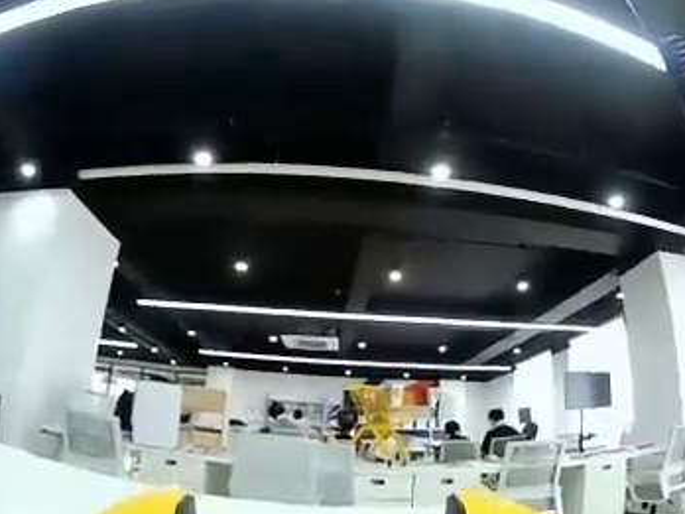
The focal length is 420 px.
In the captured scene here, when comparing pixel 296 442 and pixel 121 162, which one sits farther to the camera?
pixel 121 162

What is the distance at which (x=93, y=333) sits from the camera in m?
3.074

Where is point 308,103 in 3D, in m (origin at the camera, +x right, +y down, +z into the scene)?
(-0.219, -1.035, 2.657)

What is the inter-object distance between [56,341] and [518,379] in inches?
223.92

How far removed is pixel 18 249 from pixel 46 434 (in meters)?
1.385

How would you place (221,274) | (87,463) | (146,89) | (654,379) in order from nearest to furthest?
(87,463)
(146,89)
(654,379)
(221,274)

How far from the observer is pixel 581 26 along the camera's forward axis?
139.0 centimetres

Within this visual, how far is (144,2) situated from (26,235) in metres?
1.890

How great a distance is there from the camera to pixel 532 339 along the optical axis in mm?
5395

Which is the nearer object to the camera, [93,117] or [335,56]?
[335,56]

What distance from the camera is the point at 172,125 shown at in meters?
2.814

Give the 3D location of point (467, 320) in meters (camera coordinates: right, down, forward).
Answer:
(1.670, 0.815, 5.327)

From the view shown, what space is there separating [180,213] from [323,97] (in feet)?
5.733

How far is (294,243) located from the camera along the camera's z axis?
422.3 centimetres

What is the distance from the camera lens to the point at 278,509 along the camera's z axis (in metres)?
0.804

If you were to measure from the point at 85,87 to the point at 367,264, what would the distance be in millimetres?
3303

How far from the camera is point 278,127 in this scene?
2.871 metres

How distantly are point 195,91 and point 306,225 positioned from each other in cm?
173.4

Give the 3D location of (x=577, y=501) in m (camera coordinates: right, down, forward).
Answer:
(1.532, 1.491, 1.995)

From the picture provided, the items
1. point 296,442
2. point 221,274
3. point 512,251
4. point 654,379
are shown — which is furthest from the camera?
point 221,274

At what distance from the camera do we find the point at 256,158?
3.188 m

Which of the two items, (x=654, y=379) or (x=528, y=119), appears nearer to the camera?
(x=528, y=119)

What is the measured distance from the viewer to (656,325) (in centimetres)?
306.3
